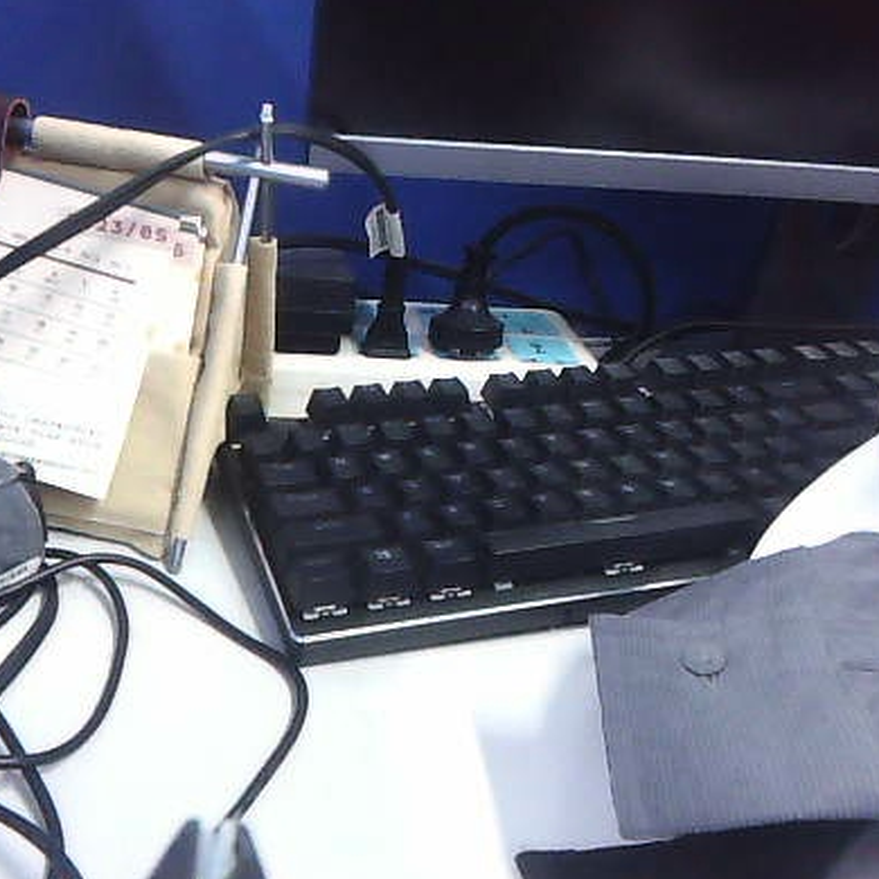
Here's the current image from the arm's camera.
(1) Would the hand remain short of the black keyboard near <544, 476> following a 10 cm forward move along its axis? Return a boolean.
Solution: true
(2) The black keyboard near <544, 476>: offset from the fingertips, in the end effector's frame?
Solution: 9.9 cm right, 13.9 cm down, 28.6 cm forward
